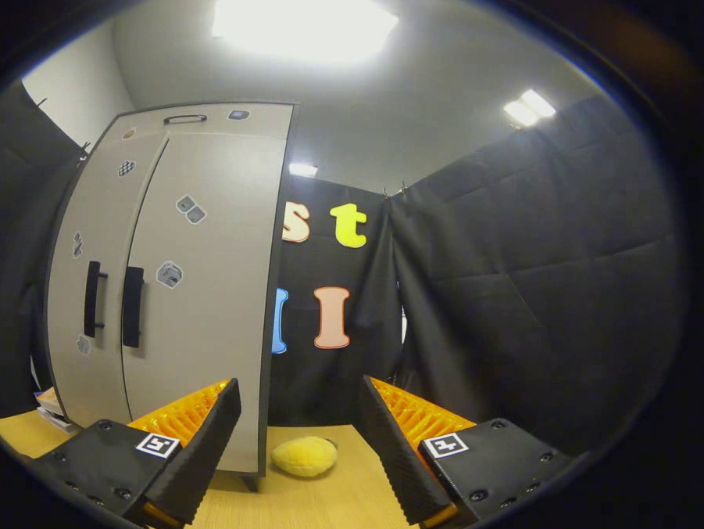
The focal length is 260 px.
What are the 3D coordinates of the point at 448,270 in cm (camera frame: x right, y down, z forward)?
(38.5, 2.2, 93.5)

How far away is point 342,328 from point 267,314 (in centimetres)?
72.0

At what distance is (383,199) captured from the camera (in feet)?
4.638

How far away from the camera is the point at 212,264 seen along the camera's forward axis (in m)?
0.347

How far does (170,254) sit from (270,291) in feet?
0.587

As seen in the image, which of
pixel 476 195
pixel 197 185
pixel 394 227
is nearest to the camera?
pixel 197 185

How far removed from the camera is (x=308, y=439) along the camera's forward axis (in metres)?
0.526

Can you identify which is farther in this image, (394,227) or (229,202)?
(394,227)

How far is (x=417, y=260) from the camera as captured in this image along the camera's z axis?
1.113 meters

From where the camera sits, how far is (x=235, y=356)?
13.24 inches

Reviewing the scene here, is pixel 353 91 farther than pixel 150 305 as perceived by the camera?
Yes

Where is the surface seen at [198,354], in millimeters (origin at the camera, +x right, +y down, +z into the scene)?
(-228, 157, 303)

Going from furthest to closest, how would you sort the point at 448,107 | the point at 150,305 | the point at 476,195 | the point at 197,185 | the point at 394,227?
the point at 448,107 > the point at 394,227 > the point at 476,195 > the point at 197,185 > the point at 150,305

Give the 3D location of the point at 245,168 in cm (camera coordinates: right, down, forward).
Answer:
(-19.0, -20.9, 40.8)

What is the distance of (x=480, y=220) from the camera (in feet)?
2.825

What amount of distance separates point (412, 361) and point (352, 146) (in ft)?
4.689

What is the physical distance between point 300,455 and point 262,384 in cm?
33.7

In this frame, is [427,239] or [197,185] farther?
[427,239]

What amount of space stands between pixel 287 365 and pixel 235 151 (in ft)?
2.870

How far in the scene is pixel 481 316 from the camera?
29.82 inches

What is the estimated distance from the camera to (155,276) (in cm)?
28.8

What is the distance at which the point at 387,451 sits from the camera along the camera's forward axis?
79 mm

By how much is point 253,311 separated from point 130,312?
19.7cm
